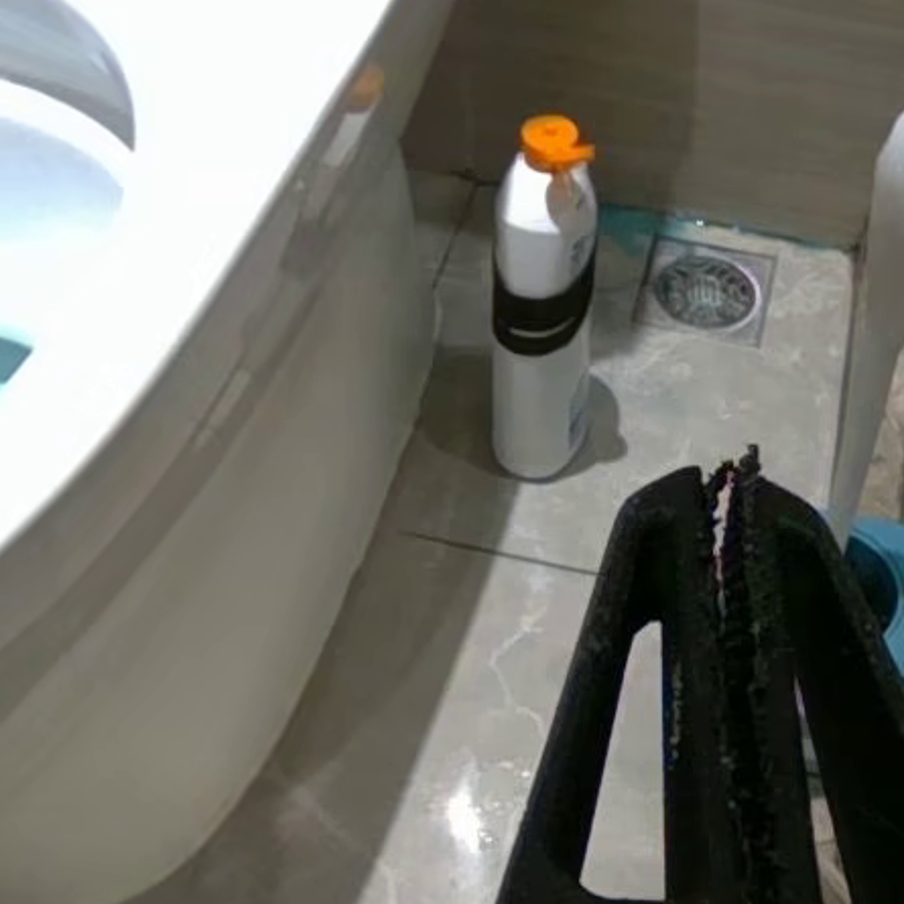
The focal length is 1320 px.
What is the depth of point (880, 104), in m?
0.954
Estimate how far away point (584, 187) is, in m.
0.735
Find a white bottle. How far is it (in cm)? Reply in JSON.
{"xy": [547, 198], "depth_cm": 72.6}
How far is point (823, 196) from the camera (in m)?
1.030
